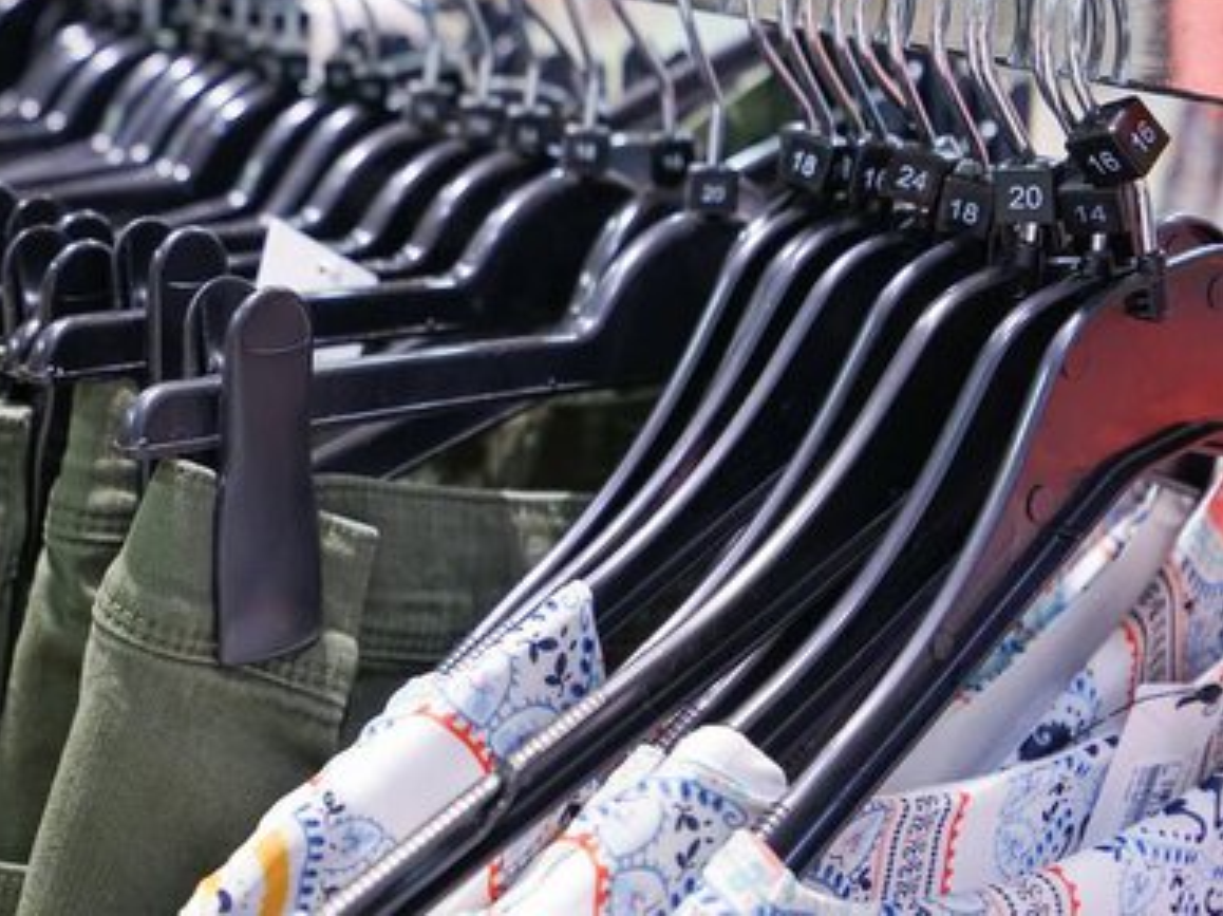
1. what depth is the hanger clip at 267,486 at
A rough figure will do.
~62 cm.
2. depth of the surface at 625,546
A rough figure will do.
~63 cm.
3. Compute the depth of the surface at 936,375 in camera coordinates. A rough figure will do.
~63 cm.
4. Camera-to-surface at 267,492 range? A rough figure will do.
~62 cm.
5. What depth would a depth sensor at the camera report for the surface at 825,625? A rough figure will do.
~60 cm.
